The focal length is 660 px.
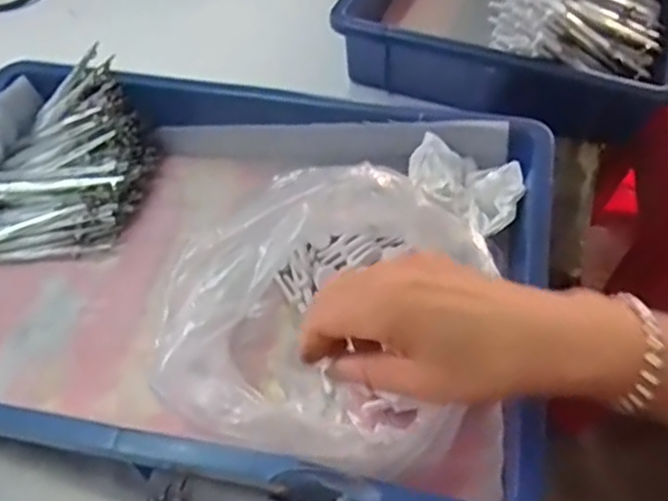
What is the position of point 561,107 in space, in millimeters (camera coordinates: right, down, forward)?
(192, -121, 561)

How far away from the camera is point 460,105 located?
59.7 centimetres

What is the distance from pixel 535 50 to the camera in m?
0.528

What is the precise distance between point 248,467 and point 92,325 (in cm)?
19.5

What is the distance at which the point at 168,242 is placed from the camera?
51.8cm

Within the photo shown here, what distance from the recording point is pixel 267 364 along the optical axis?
1.465 feet

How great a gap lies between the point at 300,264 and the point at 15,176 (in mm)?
235

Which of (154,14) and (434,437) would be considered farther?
(154,14)

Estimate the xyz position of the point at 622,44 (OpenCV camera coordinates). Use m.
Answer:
(0.240, -0.171, 0.553)

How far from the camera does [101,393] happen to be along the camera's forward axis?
442 mm

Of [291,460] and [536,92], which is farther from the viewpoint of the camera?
[536,92]

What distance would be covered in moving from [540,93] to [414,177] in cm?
16.0

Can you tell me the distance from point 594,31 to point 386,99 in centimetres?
18.6

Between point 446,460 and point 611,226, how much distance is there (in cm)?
98.2

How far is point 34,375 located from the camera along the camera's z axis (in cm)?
44.3

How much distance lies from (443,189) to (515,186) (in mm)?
50

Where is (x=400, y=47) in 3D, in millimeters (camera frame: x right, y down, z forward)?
(58, -176, 578)

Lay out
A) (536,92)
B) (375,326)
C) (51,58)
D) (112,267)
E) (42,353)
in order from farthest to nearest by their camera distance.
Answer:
(51,58), (536,92), (112,267), (42,353), (375,326)

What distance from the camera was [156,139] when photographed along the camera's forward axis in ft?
1.818

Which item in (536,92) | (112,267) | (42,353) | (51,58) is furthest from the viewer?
(51,58)

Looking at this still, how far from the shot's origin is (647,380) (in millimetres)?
286

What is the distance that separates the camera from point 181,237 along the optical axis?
1.703ft

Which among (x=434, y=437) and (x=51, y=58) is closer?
(x=434, y=437)
